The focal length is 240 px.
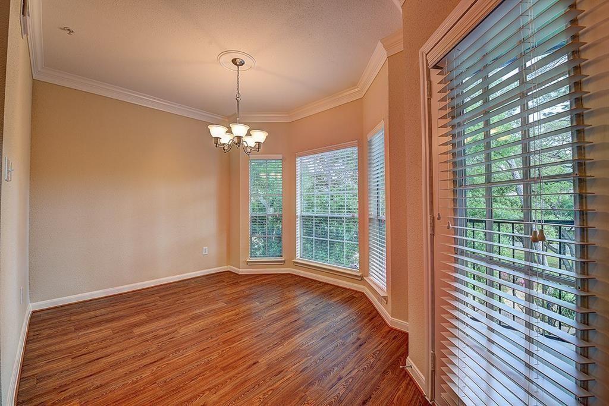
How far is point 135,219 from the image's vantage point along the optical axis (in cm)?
350

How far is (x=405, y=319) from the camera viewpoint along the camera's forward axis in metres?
2.33

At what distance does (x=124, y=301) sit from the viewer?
3098 mm

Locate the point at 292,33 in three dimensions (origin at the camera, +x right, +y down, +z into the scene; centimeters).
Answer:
(-11, -159, 228)

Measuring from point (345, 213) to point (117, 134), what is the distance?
3.37 meters

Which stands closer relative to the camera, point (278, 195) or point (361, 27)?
point (361, 27)

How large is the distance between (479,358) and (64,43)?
410 centimetres

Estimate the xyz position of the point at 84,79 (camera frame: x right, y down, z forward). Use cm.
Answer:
(-275, -154, 304)

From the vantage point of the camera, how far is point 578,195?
0.78 m

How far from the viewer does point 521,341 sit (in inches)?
36.2

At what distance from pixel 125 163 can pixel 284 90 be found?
246cm

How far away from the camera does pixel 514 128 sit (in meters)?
0.92

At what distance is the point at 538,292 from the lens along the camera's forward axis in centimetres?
88

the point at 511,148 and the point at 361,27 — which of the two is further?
the point at 361,27

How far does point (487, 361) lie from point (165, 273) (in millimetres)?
4029

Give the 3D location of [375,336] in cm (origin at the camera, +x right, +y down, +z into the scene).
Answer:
(66, 123, 224)

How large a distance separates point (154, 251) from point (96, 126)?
1.87m

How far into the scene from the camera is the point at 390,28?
87.9 inches

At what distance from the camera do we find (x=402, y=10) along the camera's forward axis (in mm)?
1776

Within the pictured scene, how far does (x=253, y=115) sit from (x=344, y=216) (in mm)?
2364

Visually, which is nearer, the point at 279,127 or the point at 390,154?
the point at 390,154

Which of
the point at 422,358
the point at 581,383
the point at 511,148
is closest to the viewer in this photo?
the point at 581,383

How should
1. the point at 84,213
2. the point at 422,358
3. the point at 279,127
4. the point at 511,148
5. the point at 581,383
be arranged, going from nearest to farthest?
1. the point at 581,383
2. the point at 511,148
3. the point at 422,358
4. the point at 84,213
5. the point at 279,127
